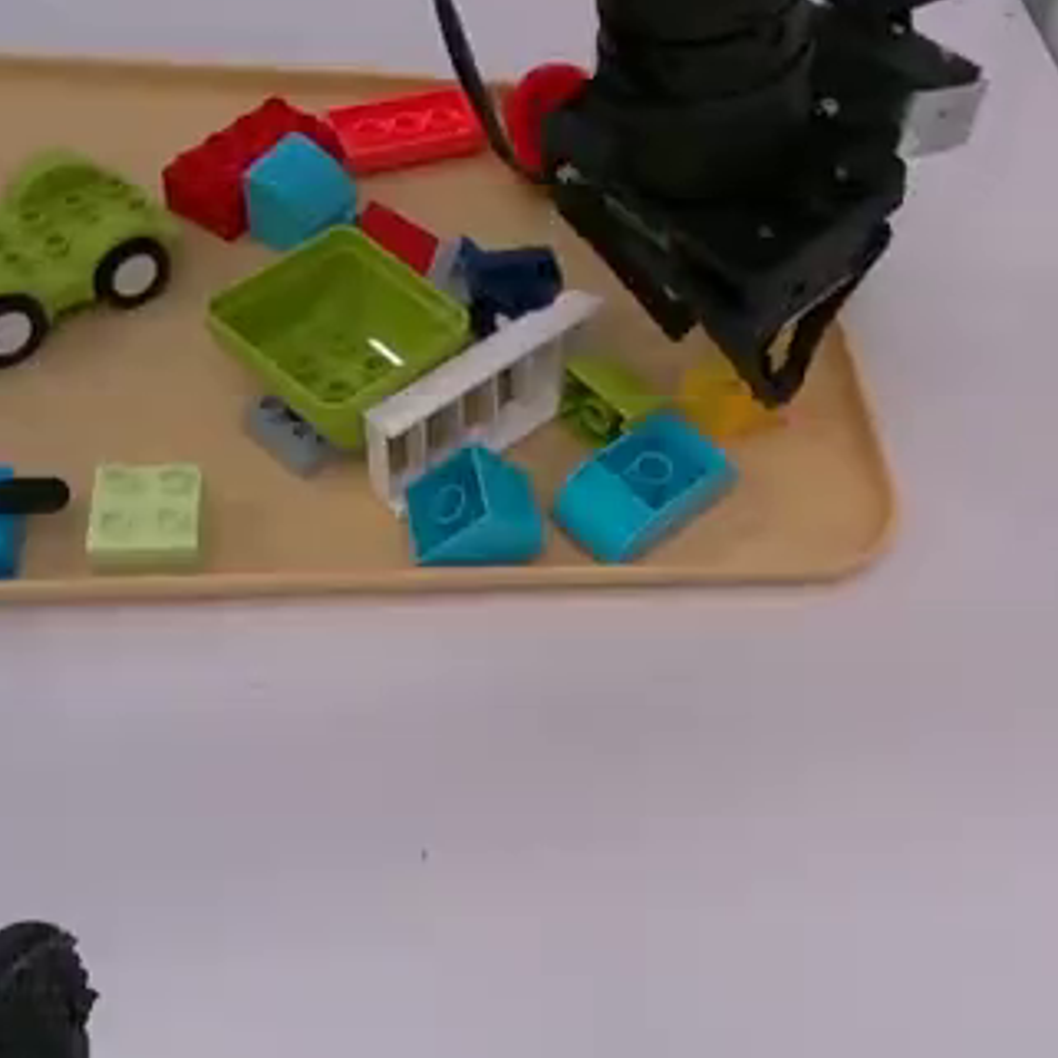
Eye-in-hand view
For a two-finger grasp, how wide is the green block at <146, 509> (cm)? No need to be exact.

About 3cm, judging by the image.

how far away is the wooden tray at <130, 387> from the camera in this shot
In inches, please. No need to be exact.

The wooden tray at <130, 387> sits about 18in away.

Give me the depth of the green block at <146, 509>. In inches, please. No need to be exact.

Approximately 16in.

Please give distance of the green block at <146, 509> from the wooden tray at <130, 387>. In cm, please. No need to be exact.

Somewhere around 7cm.

